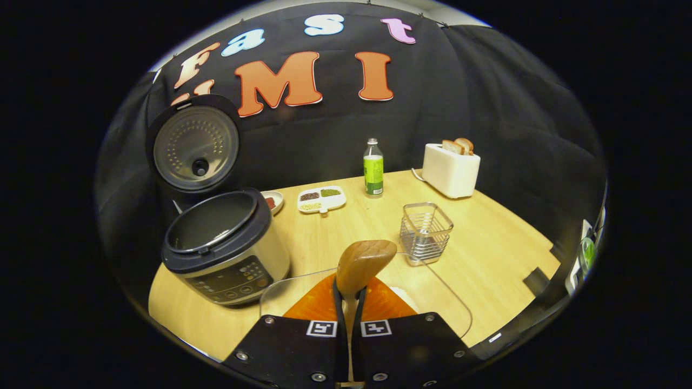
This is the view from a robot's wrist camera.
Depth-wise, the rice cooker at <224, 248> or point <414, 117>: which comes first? The rice cooker at <224, 248> is closer to the camera.
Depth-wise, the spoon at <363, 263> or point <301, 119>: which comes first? The spoon at <363, 263> is closer to the camera.
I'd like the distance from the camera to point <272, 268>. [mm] Depth: 256 millimeters.
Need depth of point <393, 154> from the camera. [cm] Roughly 79.2 centimeters from the viewpoint.
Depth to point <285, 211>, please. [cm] About 56.4 centimeters from the camera.
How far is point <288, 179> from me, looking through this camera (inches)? Depth: 29.9 inches.
